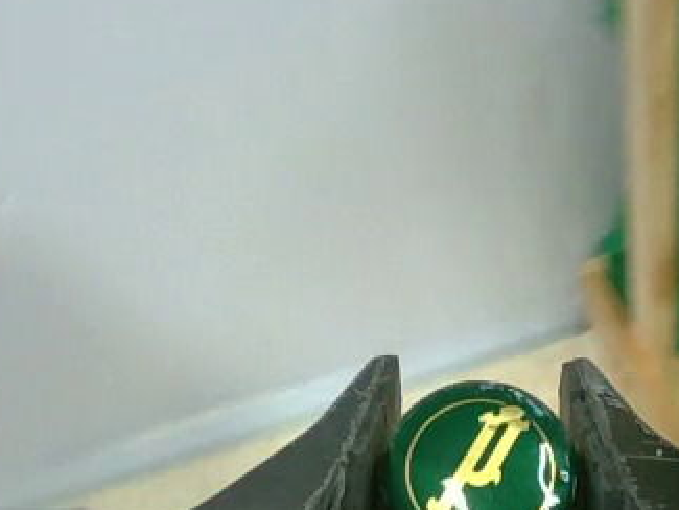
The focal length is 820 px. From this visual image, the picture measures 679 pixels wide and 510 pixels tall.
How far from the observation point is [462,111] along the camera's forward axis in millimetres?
610

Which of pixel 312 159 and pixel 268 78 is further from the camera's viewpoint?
pixel 312 159

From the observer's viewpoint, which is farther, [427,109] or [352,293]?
[352,293]

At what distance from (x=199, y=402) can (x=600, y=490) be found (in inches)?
26.54

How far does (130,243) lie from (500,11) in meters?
0.314

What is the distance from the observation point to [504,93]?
1.988ft

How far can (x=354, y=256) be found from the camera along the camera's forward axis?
2.201 feet

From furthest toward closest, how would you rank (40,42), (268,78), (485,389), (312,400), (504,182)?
(312,400) > (504,182) > (268,78) > (40,42) > (485,389)

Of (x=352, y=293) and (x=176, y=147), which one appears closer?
(x=176, y=147)

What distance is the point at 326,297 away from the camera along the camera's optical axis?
69.1cm

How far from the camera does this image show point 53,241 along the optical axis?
0.614 meters

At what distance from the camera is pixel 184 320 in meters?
0.678

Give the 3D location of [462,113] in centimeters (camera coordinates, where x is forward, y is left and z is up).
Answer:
(61.1, -9.3, 10.6)

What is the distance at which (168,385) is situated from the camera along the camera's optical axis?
0.716 metres

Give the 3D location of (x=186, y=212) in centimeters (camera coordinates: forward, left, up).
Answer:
(62.0, 10.8, 3.1)

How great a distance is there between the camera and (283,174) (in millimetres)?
614

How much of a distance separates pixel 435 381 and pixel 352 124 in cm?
25.5

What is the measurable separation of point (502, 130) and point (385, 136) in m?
0.093

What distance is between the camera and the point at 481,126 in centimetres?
62.0

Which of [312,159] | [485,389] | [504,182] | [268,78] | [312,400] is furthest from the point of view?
[312,400]

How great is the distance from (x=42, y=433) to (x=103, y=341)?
10.8 cm

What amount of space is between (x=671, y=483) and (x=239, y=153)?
1.756 ft

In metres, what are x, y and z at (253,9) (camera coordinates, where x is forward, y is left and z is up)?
(0.540, 0.053, 0.156)
